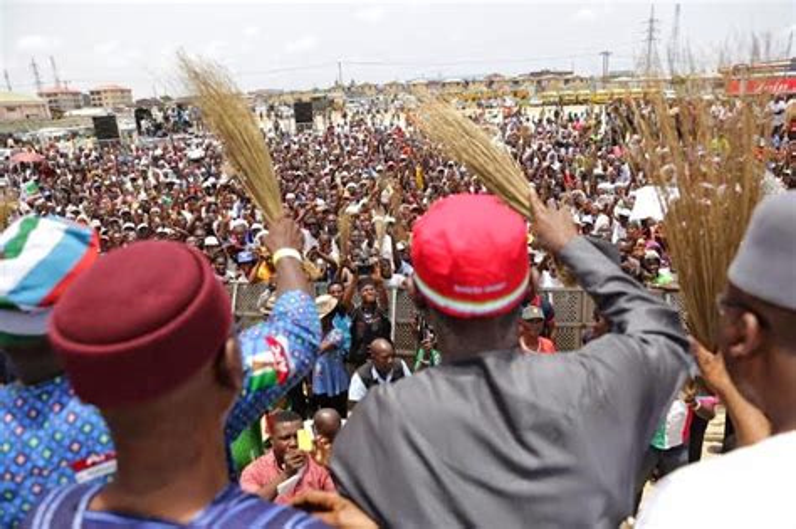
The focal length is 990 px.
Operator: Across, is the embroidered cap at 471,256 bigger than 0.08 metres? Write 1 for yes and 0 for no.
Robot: 1
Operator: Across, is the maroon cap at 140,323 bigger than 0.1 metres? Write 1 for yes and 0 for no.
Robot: 1
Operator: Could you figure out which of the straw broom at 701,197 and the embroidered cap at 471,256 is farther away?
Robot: My answer is the straw broom.
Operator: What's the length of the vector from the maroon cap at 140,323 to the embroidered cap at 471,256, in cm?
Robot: That's roughly 48 centimetres.
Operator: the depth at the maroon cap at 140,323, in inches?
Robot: Approximately 46 inches.
